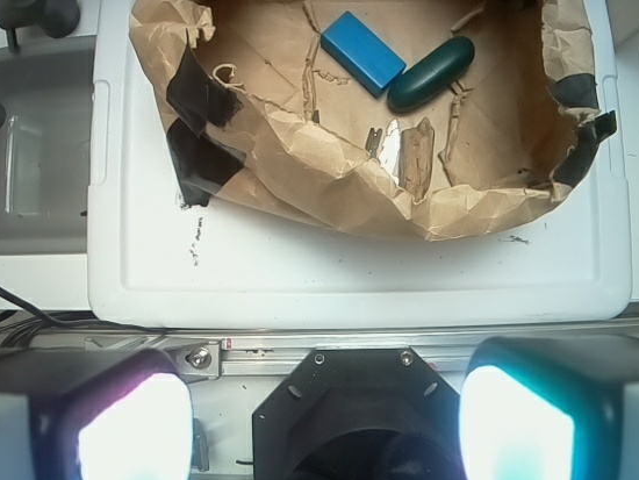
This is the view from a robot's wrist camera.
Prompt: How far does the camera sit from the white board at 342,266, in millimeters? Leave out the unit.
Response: 273

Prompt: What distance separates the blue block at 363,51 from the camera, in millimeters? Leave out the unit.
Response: 269

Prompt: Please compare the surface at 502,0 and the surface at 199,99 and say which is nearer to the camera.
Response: surface at 199,99

